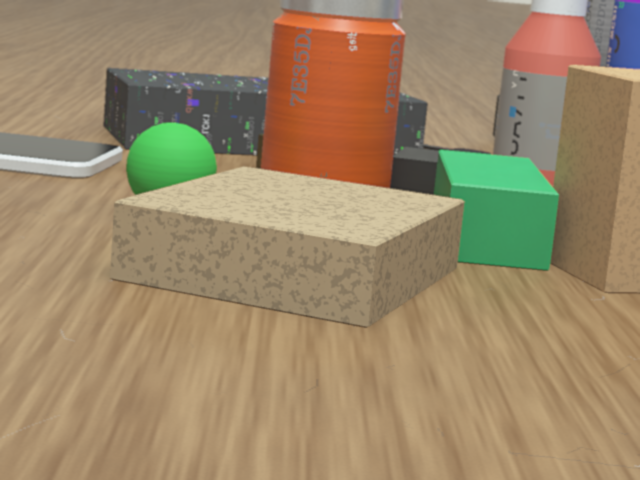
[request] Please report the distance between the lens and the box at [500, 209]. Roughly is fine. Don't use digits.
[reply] fifty-six centimetres
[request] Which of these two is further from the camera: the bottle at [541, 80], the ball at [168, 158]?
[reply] the bottle
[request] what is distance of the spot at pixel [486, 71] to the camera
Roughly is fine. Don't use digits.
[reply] one hundred sixty-two centimetres
